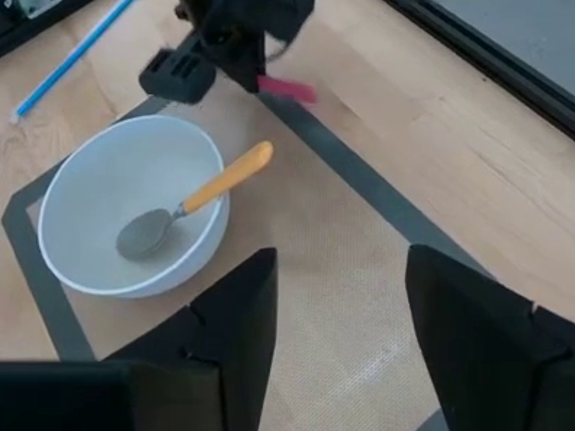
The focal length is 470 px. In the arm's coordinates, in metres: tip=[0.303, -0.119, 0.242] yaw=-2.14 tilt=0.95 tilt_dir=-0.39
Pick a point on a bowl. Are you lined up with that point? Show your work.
Bowl: at (145, 161)
Spot straight below the gripper: (401, 408)
Error right in the picture ≈ -0.191 m
Error up in the picture ≈ 0.193 m
Picture right, in the arm's axes = (cos(yaw), sin(yaw)) = (cos(-2.14), sin(-2.14)) = (-0.539, -0.842)
Picture up, in the arm's axes = (-sin(yaw), cos(yaw)) = (0.842, -0.539)
Move = error right × picture right + error up × picture up = -0.191 × (-0.539, -0.842) + 0.193 × (0.842, -0.539) = (0.265, 0.057) m
New position = tip + move = (0.303, -0.119) + (0.265, 0.057) = (0.568, -0.062) m
Length of the move = √(0.265² + 0.057²) = 0.271 m
Lined up (within 0.02 m)? 0.271 ≥ 0.02, so no
